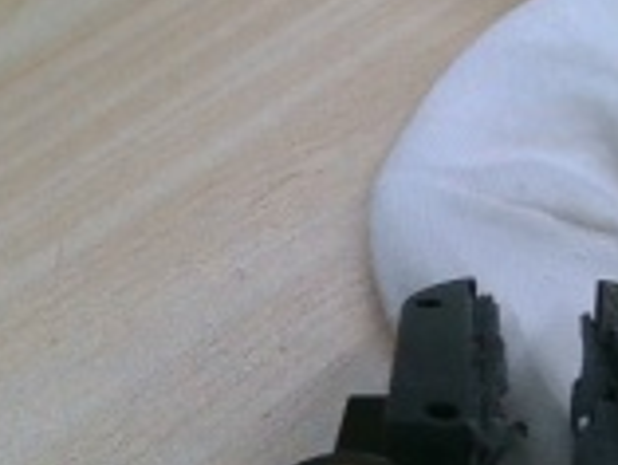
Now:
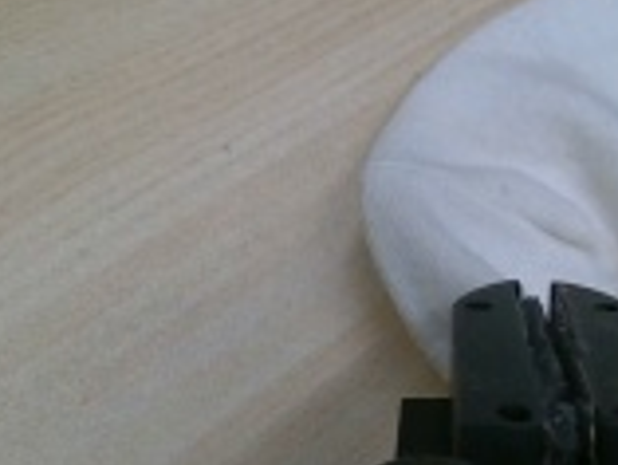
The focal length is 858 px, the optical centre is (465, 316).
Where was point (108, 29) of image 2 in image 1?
[361, 205]
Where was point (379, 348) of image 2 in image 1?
out of view
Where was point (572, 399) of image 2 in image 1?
on the gripper
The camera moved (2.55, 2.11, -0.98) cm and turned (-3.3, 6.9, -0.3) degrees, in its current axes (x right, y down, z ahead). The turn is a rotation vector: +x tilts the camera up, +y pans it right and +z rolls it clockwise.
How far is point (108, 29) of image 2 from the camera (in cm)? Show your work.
Same point in image 1: (361, 205)
Lens distortion: small
Without the rotation = (361, 205) rotated by (3.3, -6.9, 0.3) degrees = (253, 150)
Shift in x = 253 - 108 = 145 px
Pixels from centre = 253 - 465 = -212 px
Depth = (focal length · move right - pixels from centre · move ahead) / shift = (858 · 2.55 - (-212) · (-0.98)) / 145 = (2187.9 - 207.76) / 145 = 1980.14 / 145 = 13.7 cm
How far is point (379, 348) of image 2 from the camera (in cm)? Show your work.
Same point in image 1: out of view, so can't triangulate
Estimated depth ≈ 11.8 cm
